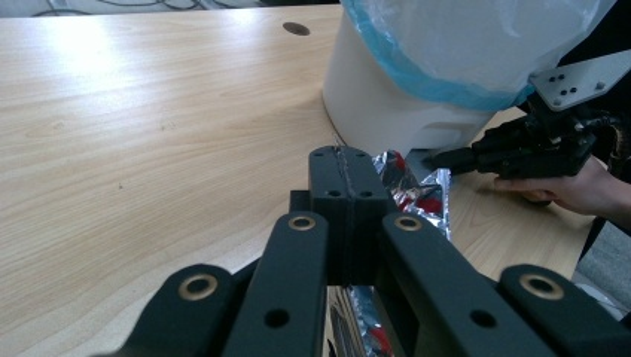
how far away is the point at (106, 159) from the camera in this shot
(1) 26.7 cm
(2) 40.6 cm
1
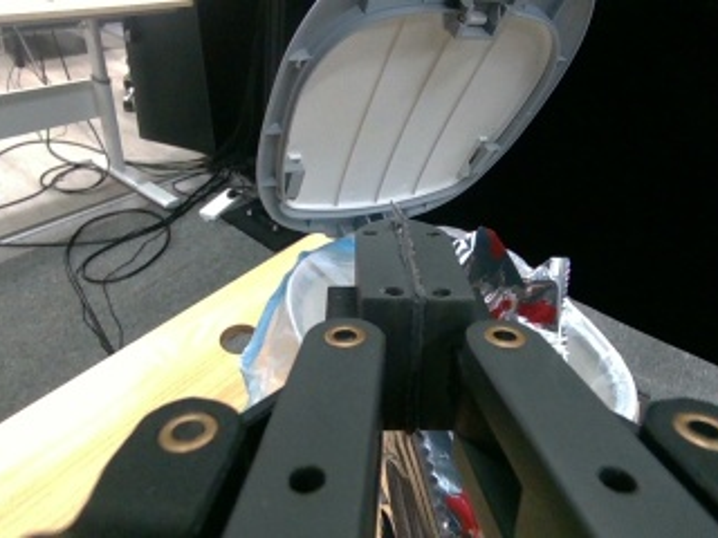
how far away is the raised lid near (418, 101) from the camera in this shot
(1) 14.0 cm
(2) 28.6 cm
2
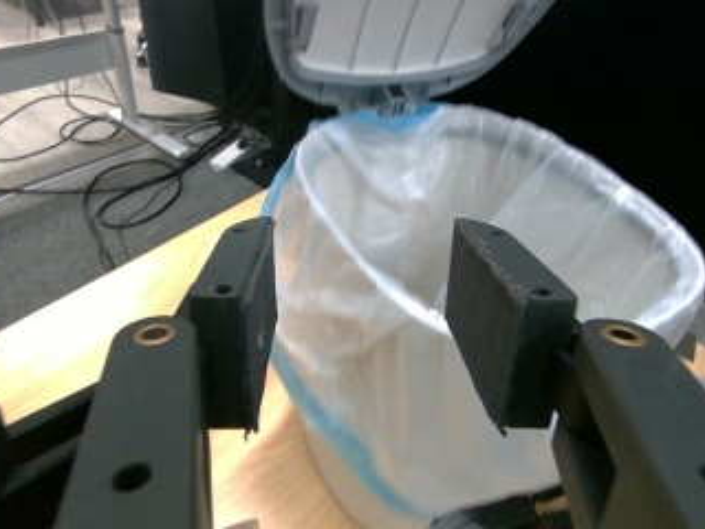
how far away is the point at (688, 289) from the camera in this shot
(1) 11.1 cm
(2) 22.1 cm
2
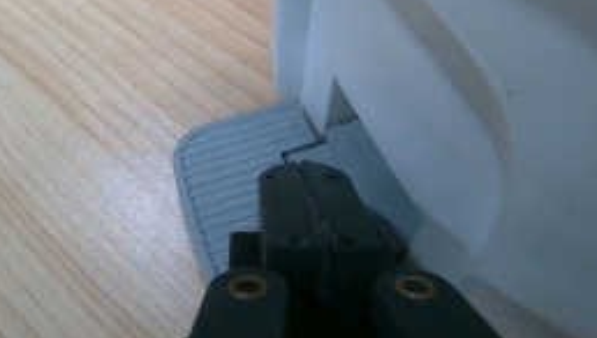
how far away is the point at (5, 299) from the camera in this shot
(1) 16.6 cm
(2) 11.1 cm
2
